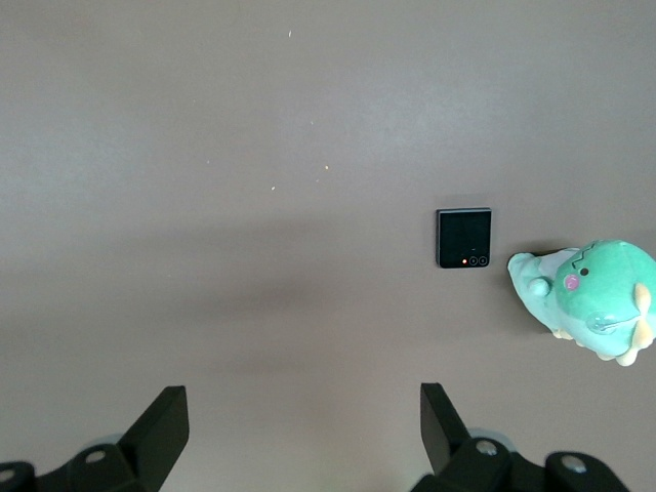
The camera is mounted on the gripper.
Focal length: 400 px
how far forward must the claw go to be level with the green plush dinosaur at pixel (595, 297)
23.9 centimetres ahead.

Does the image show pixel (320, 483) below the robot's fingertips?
Yes.

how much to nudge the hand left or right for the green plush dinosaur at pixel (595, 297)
Close to 28.6 centimetres to the right.

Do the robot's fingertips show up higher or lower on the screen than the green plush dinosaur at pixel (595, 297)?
The robot's fingertips are lower in the picture.

